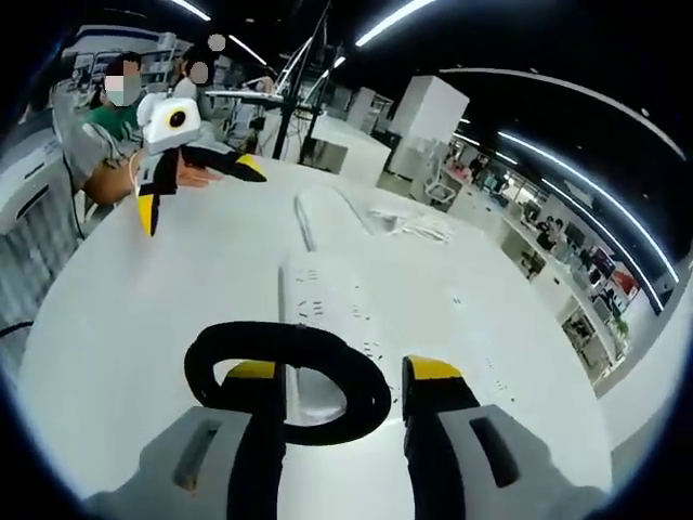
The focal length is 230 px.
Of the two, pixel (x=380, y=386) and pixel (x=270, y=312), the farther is pixel (x=270, y=312).
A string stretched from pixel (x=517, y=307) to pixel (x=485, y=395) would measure 35.0 cm.
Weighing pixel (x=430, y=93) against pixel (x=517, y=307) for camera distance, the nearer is pixel (x=517, y=307).
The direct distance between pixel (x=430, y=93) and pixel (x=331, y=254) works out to 492.0 cm.
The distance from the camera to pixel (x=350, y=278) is 26.9 cm.
